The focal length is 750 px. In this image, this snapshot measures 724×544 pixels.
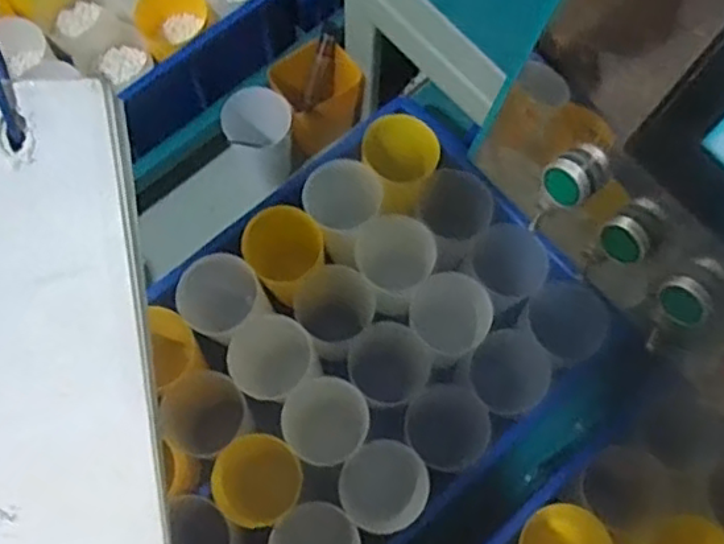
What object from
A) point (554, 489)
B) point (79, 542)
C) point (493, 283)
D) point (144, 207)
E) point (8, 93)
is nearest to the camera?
point (8, 93)

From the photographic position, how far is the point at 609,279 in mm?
436

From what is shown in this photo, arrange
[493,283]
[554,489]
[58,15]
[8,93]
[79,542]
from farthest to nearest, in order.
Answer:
[58,15] → [493,283] → [554,489] → [79,542] → [8,93]

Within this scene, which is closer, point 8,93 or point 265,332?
point 8,93

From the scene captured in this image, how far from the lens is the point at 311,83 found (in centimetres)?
73.4

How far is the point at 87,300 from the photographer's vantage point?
0.18 metres

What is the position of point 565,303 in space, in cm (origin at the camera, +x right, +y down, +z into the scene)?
(15.5, 2.4, 57.3)

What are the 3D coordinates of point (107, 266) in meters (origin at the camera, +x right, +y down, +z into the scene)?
(-0.061, -0.001, 0.181)

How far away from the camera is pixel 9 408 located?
0.18 metres

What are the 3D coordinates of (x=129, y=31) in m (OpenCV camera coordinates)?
(-0.211, -0.219, 0.685)

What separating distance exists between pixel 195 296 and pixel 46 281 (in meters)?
0.49

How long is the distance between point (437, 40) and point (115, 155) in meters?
0.42

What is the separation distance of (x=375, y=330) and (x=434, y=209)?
11.9cm

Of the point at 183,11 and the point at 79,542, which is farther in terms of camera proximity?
the point at 183,11

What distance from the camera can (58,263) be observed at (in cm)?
17.9

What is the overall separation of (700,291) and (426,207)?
268mm

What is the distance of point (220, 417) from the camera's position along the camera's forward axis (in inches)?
26.66

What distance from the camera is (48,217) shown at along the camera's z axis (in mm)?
178

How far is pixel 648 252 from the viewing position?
0.41 metres

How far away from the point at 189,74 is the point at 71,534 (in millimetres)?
545

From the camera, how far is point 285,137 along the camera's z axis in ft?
2.31

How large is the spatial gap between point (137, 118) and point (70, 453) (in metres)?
0.52

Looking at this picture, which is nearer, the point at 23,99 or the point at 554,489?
the point at 23,99
